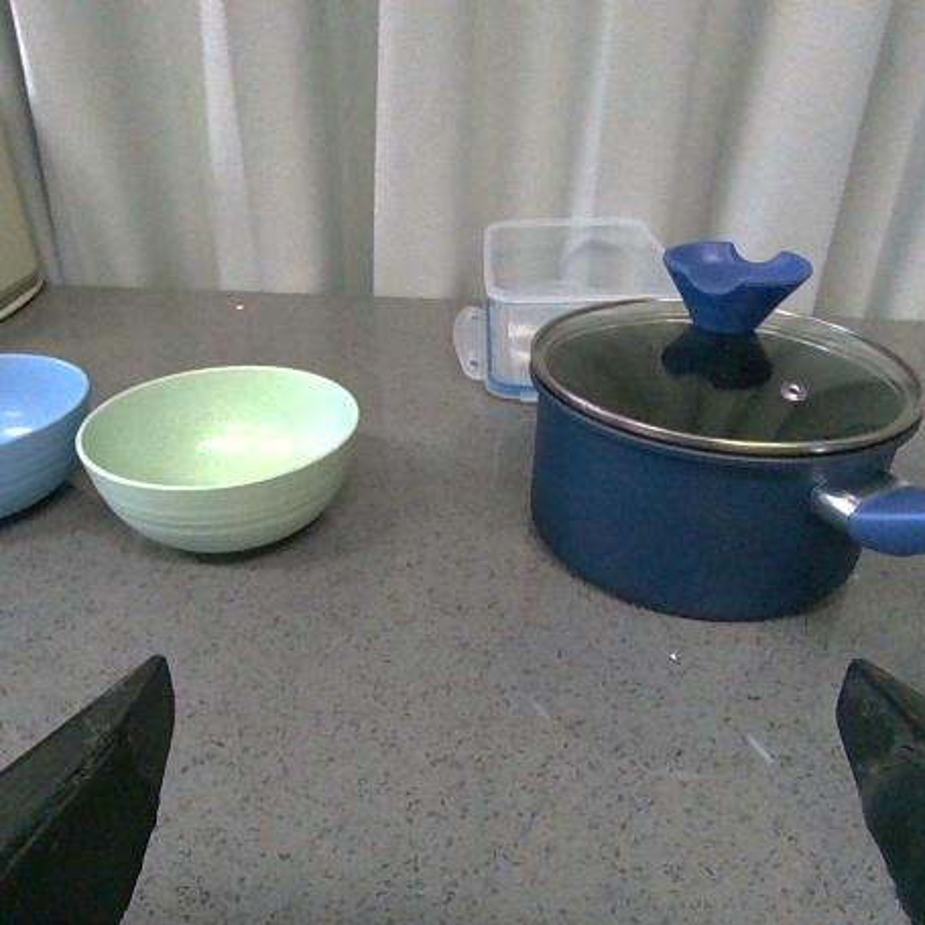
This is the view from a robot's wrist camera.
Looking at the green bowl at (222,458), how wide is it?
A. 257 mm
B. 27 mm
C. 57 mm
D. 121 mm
D
